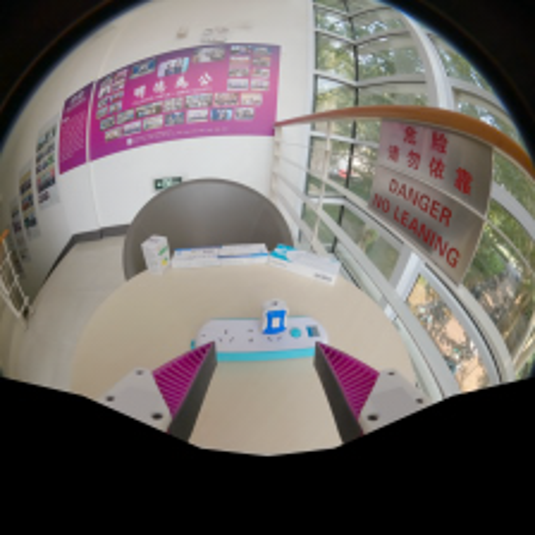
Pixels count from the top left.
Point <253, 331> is 3 cm above the table.
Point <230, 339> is 3 cm above the table.
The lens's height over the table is 27 cm.
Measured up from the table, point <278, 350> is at 3 cm.
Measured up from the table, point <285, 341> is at 3 cm.
